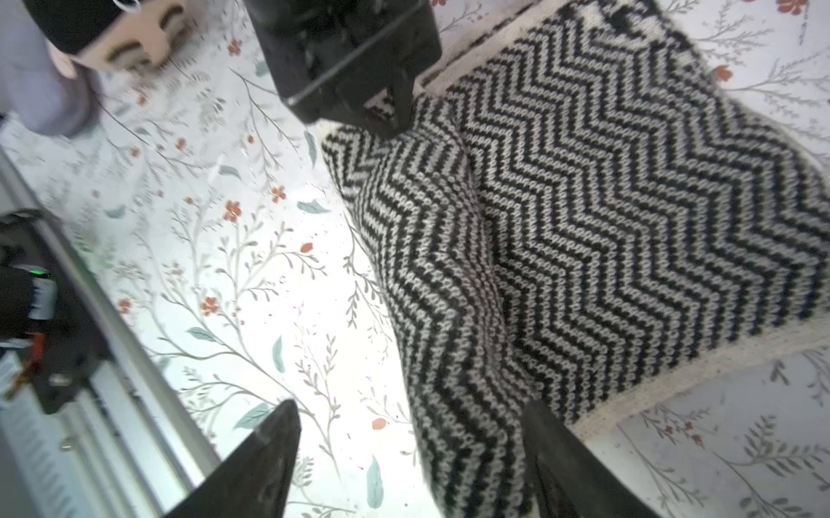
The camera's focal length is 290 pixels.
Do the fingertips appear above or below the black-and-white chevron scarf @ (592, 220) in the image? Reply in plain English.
In the image, the fingertips are below the black-and-white chevron scarf @ (592, 220).
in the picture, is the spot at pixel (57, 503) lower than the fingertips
Yes.
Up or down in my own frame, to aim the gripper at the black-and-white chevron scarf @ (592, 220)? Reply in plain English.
To aim directly at the black-and-white chevron scarf @ (592, 220), the end effector must shift, in its own frame, up.
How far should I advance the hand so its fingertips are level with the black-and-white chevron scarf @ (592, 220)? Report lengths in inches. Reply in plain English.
The approach depth from the fingertips to the black-and-white chevron scarf @ (592, 220) is about 4.3 in.
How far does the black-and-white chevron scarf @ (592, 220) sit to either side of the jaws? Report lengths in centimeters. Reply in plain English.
The left/right displacement of the black-and-white chevron scarf @ (592, 220) relative to the tool tip is 11.1 cm right.
